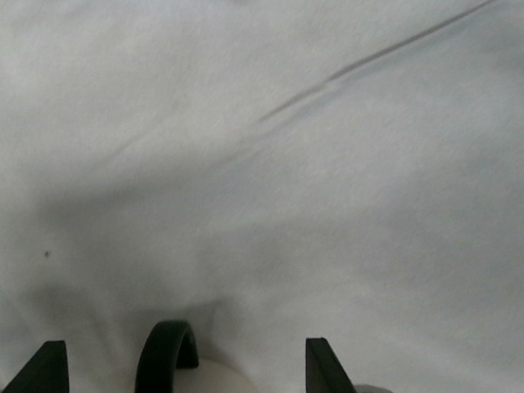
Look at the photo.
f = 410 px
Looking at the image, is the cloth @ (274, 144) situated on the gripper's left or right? right
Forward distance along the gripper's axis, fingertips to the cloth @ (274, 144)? 48 mm
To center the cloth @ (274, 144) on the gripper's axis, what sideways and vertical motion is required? 41 mm to the right / 80 mm up
